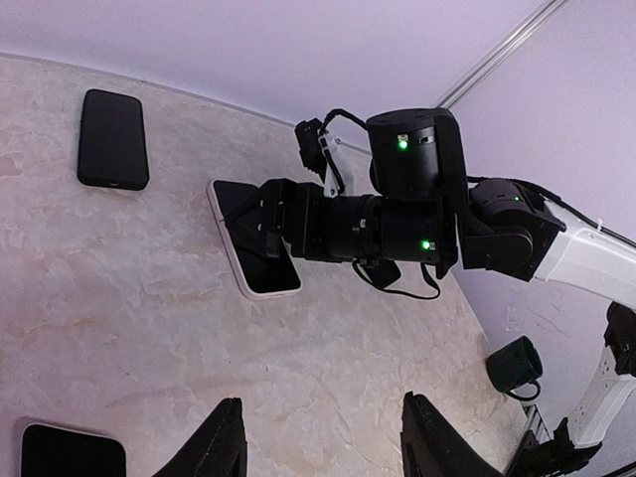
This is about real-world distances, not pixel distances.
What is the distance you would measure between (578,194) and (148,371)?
805 millimetres

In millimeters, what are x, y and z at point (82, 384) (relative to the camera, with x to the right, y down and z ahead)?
(-161, 99, 188)

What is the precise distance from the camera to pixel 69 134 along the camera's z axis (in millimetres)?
291

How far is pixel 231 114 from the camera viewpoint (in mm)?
521

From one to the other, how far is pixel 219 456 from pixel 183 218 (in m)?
0.303

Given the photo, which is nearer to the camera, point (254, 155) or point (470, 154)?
point (254, 155)

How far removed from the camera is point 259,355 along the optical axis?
0.304 metres

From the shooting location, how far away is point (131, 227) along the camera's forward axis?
0.291m

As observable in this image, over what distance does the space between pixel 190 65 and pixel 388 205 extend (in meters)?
0.395

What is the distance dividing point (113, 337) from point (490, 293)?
0.747 metres

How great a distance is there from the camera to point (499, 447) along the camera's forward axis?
17.97 inches

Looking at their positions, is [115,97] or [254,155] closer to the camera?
[115,97]

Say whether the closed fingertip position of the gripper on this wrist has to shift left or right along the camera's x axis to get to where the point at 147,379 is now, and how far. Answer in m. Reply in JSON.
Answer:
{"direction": "left", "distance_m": 0.128}

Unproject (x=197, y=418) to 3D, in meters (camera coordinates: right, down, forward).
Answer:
(-0.092, 0.135, 0.230)

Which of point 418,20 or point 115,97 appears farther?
point 418,20

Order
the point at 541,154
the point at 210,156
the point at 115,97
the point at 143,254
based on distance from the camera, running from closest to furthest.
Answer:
the point at 143,254 < the point at 115,97 < the point at 210,156 < the point at 541,154

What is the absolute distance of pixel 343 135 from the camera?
0.775 metres

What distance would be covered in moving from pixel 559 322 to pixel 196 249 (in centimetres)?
72.7

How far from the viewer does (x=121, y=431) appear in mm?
187

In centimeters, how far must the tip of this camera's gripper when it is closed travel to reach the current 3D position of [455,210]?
19.7

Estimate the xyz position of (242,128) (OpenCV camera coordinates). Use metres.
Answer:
(-0.118, -0.171, 0.519)

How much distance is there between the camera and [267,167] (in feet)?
1.640

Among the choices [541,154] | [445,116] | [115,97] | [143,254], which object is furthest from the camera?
[541,154]

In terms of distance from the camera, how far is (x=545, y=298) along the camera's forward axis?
0.652 meters

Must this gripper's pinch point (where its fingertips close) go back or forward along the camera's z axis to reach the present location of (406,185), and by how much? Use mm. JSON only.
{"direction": "forward", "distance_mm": 160}

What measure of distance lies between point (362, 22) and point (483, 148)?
427mm

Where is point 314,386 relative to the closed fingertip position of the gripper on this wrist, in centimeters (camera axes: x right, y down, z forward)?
(-0.6, 9.2, 22.7)
